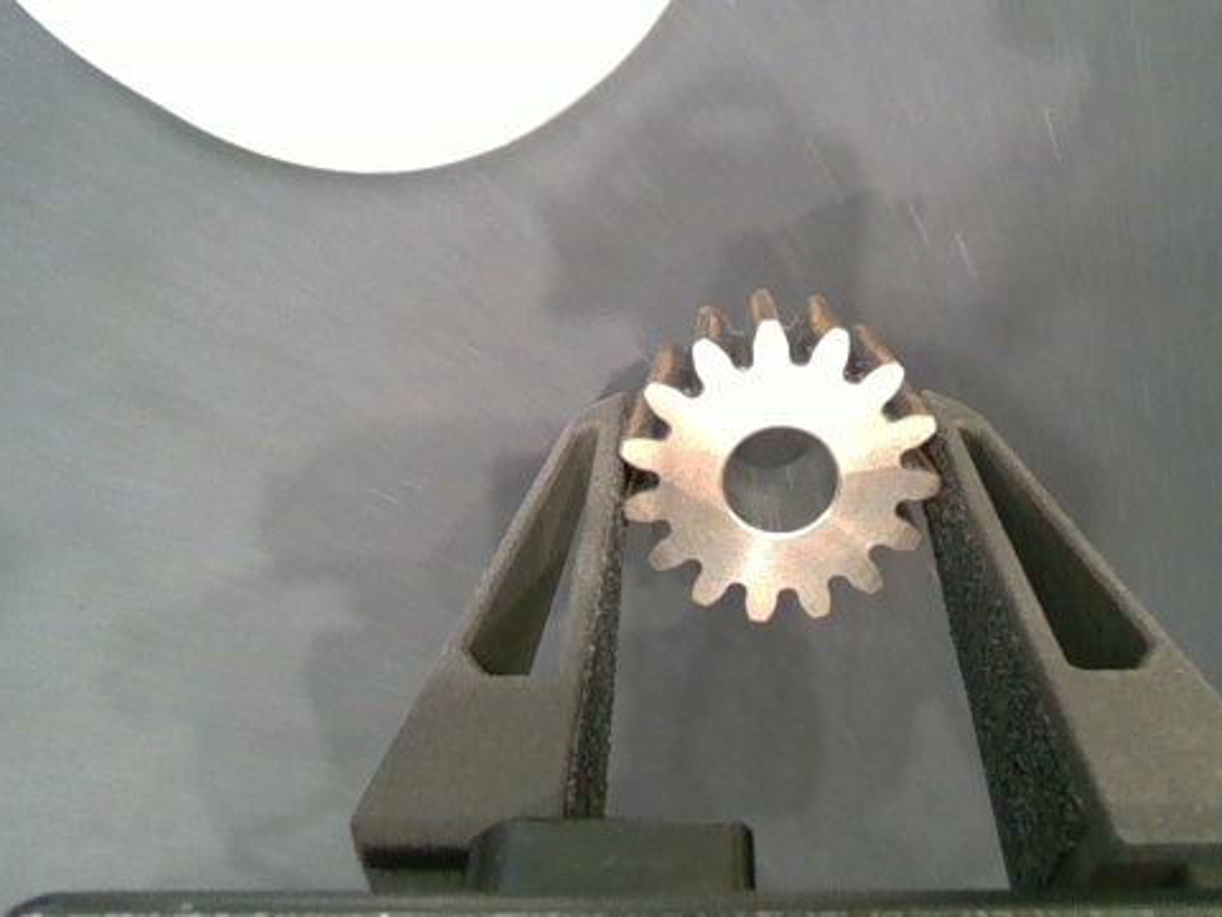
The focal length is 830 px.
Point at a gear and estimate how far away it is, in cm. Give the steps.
Position in the image: (866, 419)
Opposite edges: (660, 359), (872, 546)
Size in pixels = sqrt((872 - 660)^2 + (546 - 359)^2) = 283 px
True size ≈ 3.7 cm
Distance from the camera = focal length * true size / size in pixels = 830 * 3.7 / 283 = 10.9 cm
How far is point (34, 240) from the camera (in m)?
0.165
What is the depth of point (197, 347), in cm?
16.9
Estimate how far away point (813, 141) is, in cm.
15.0
